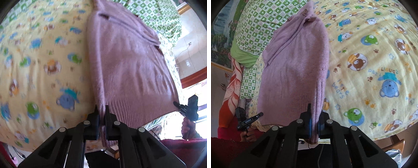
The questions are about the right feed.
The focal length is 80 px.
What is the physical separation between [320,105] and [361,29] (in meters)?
0.158

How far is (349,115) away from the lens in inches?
3.80

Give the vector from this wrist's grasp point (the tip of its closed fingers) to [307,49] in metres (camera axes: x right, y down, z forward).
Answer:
(-0.019, -0.135, 0.075)

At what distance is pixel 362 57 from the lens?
9.8 cm

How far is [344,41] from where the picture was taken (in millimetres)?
126

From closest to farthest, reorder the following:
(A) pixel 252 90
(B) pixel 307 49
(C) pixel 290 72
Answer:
(B) pixel 307 49 → (C) pixel 290 72 → (A) pixel 252 90

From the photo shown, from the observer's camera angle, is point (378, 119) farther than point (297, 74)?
No

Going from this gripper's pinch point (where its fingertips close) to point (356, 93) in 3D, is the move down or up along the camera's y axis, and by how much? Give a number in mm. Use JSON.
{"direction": "up", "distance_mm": 26}

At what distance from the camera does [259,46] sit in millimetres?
539

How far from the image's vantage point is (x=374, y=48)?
0.083 metres

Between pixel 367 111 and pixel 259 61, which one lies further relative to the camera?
pixel 259 61

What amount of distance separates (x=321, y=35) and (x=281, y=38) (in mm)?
334

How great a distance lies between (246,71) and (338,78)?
0.939 m

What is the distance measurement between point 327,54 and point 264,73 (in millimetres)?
482

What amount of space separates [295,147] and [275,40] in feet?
1.807

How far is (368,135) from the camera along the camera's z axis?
7.1 centimetres

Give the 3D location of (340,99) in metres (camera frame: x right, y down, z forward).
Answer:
(0.039, 0.020, 0.109)

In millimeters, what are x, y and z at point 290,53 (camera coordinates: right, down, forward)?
(-94, -128, 294)

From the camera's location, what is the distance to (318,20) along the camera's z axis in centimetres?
19.7

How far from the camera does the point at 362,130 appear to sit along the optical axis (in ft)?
0.260

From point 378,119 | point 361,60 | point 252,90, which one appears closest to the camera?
point 378,119

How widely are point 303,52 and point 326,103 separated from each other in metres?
0.161

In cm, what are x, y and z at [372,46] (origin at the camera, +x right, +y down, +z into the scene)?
(9.0, -5.8, 8.6)

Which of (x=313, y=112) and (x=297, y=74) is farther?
(x=297, y=74)

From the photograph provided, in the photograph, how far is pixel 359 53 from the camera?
10.2cm

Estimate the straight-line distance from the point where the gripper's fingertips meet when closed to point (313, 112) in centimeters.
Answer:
3.2

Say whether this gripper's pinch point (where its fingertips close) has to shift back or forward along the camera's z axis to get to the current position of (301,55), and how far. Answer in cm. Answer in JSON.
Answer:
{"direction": "forward", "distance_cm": 9.0}
